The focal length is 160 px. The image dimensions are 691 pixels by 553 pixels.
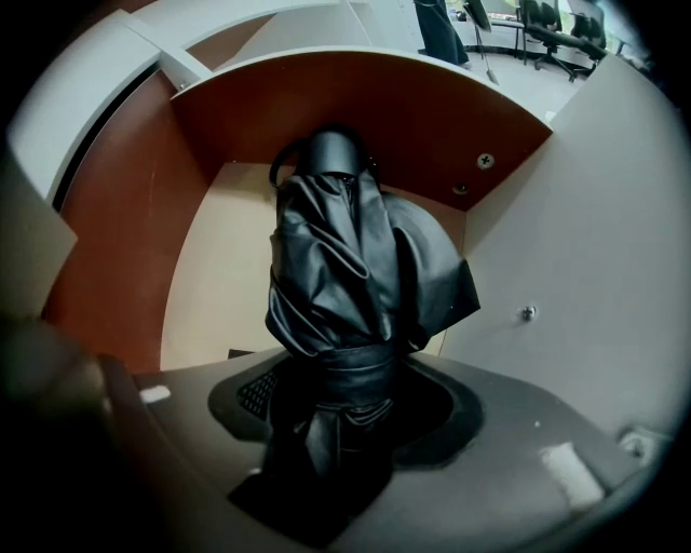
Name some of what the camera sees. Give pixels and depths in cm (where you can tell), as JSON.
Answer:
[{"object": "drawer", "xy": [119, 248]}, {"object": "folded black umbrella", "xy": [335, 259], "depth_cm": 6.6}]

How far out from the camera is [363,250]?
68 millimetres

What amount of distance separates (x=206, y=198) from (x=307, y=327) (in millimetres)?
192

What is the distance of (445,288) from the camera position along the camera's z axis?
0.073m

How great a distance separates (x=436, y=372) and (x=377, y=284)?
5.4 cm

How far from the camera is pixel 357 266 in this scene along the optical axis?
6.5 cm

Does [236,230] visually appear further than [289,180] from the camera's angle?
Yes

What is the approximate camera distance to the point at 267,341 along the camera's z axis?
5.35 inches

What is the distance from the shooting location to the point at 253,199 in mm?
146

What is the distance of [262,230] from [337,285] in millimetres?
116

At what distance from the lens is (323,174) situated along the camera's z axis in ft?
0.241

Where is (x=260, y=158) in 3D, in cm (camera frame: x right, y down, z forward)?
(-8.1, -10.5, 12.6)

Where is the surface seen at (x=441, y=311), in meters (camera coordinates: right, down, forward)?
(0.047, 0.021, 0.074)

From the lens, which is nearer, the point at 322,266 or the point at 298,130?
the point at 322,266

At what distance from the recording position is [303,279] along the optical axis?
0.067m

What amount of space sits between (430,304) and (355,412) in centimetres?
7.5

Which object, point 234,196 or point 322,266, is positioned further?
point 234,196

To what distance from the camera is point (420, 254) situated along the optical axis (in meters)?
0.070
